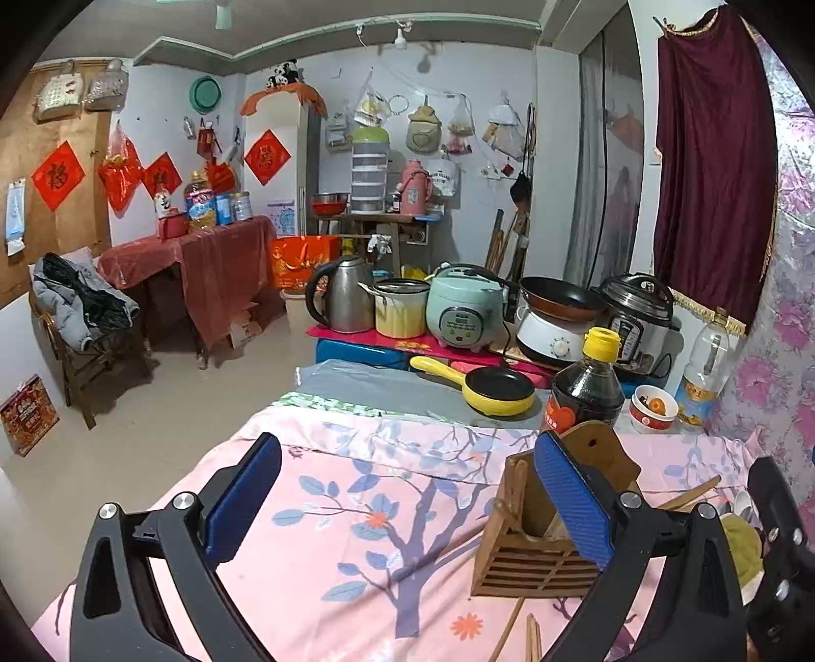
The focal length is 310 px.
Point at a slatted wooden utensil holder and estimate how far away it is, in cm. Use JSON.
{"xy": [527, 555], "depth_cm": 21.4}
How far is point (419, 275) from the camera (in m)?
2.002
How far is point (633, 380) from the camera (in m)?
0.724
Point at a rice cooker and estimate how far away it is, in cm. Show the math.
Position in the image: (465, 304)
Edge pixels: (461, 347), (469, 265)
Size in the image = sqrt((469 - 461)**2 + (347 - 265)**2) = 82 px
Actual size ~ 22.6 cm
Depth = focal length * actual size / size in the image = 310 * 22.6 / 82 = 85.4 cm
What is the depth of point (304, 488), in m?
0.377
